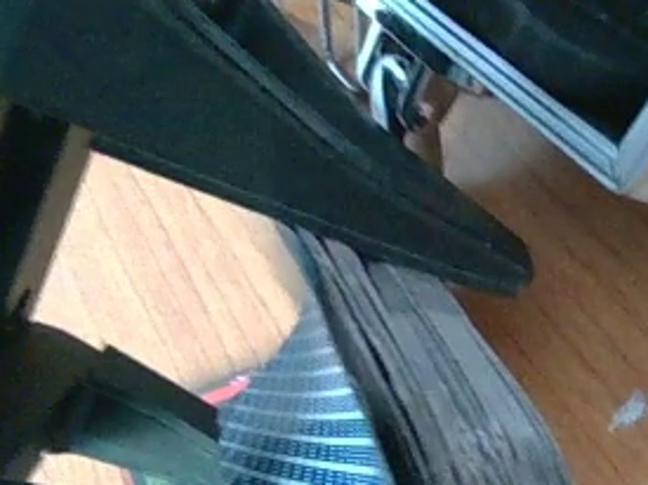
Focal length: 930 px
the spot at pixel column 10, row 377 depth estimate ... 16.6 cm
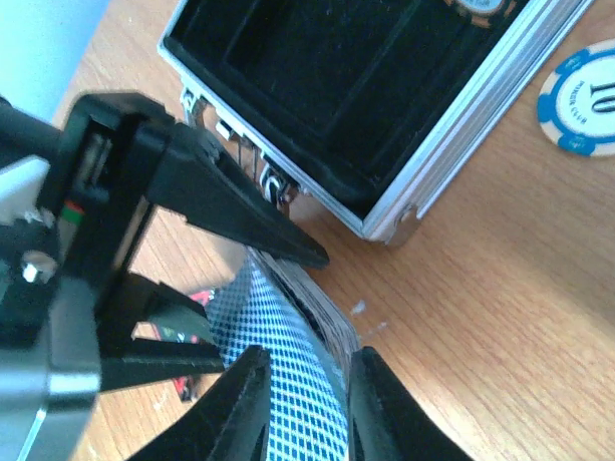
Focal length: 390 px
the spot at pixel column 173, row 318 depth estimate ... 18.7 cm
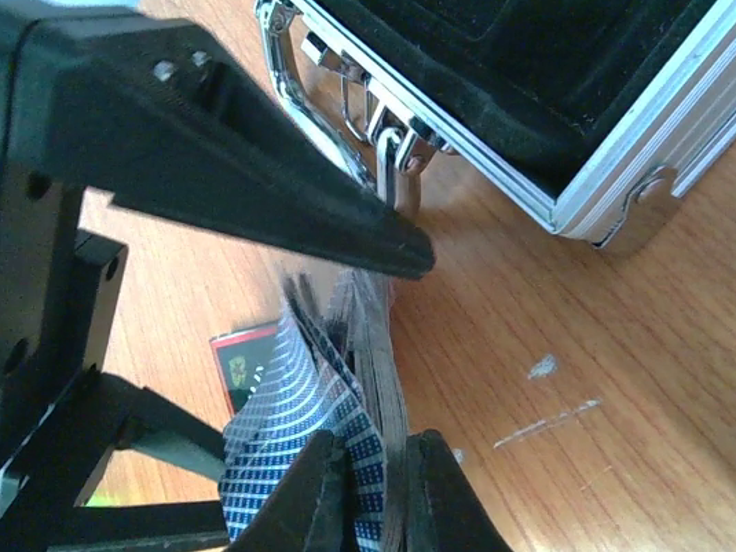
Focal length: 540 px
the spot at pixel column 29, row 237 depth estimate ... 9.7 cm
